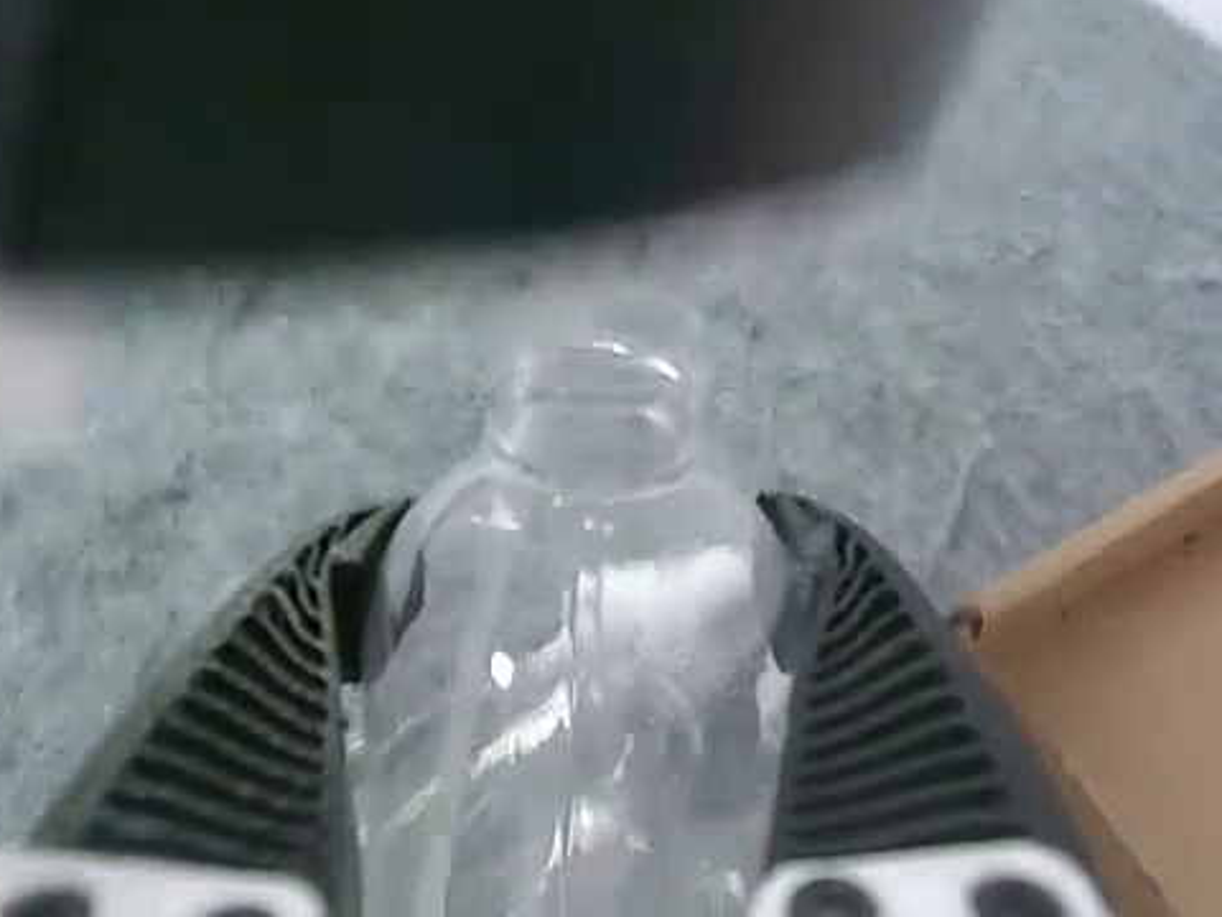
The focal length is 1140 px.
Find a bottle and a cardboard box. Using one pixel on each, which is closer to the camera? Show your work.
Bottle: at (576, 686), depth ≈ 12.0 cm
Cardboard box: at (1159, 650), depth ≈ 26.5 cm
Depths: 12.0 < 26.5
Answer: bottle
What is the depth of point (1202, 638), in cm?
26.9
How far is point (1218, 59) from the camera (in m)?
0.41
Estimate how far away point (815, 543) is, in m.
0.12
